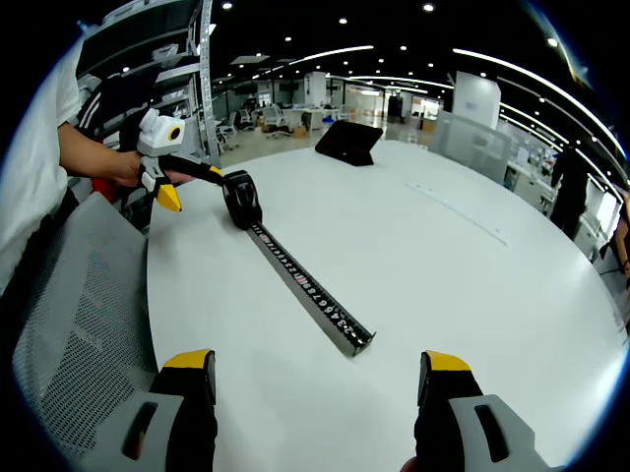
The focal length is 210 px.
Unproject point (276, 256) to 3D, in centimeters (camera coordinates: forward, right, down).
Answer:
(26.4, -5.4, 0.8)

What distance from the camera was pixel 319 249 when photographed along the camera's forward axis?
288 millimetres

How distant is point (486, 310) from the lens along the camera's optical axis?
7.90 inches

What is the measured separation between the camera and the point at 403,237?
1.019 feet

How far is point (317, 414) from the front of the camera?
0.133 metres

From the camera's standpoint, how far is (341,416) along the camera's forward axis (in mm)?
132

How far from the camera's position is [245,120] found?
177.05 inches

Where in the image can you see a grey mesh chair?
(78, 295)

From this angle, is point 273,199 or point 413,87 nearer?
point 273,199

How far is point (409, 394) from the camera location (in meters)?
0.142

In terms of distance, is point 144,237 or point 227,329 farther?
point 144,237

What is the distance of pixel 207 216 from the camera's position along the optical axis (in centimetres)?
36.0

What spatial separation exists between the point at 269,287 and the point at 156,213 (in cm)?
39.5

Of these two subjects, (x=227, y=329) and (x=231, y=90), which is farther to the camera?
(x=231, y=90)

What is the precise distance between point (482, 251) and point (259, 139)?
464.0 cm

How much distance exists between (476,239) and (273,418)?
0.422 meters

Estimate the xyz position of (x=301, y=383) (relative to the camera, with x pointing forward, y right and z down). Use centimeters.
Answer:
(15.4, -1.4, 11.7)

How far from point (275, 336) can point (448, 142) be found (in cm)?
125.7
